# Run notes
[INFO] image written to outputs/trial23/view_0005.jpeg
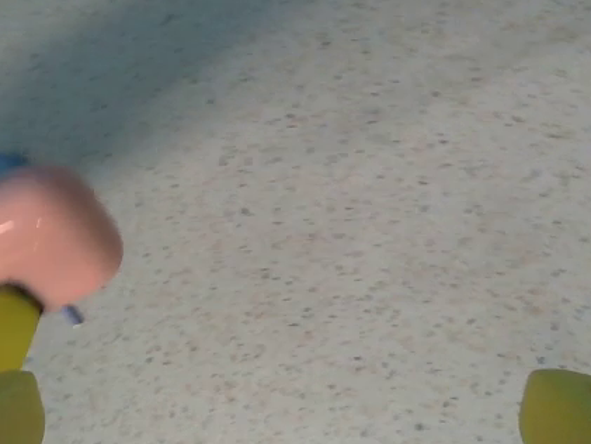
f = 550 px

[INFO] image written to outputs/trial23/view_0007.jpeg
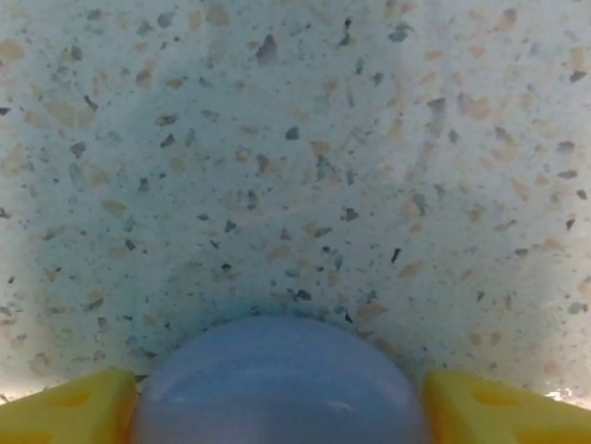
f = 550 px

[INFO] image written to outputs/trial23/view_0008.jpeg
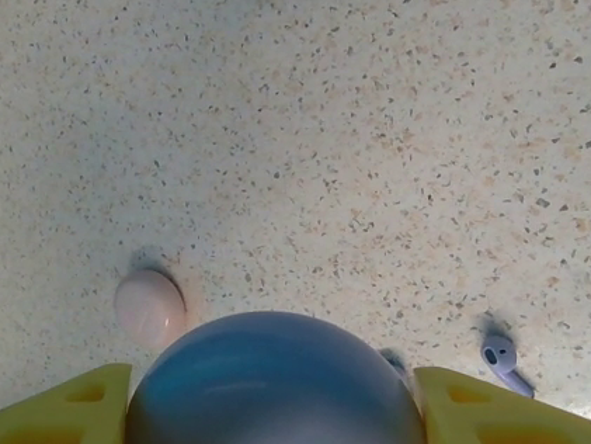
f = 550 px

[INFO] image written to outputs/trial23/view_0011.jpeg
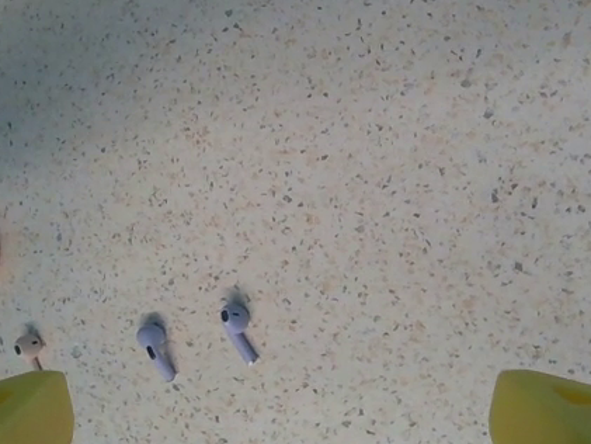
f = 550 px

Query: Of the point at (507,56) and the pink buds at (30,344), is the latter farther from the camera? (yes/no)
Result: Yes.
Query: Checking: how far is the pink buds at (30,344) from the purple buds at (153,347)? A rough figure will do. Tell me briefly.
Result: I get 0.09 metres.
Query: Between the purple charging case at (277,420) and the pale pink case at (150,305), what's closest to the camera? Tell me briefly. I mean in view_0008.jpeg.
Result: The closer one is the purple charging case.
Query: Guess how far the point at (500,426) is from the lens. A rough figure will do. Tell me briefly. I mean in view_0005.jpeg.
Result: Close to 0.27 metres.
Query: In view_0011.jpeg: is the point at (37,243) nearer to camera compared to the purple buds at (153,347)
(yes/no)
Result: No.
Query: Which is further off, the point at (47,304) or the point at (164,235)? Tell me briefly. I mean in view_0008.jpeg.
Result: I'd go with the point at (47,304).
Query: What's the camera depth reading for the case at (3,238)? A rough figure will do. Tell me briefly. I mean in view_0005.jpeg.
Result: The depth is 0.14 metres.
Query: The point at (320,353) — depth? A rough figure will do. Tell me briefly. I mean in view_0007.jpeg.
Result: The depth is 0.08 metres.
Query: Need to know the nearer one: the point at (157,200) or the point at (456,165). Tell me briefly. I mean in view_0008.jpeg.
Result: The point at (456,165) is closer to the camera.
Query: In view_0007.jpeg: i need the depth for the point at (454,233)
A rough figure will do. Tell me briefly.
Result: The point at (454,233) sits about 0.09 metres away.
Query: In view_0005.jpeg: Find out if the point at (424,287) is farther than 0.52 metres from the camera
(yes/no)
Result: No.
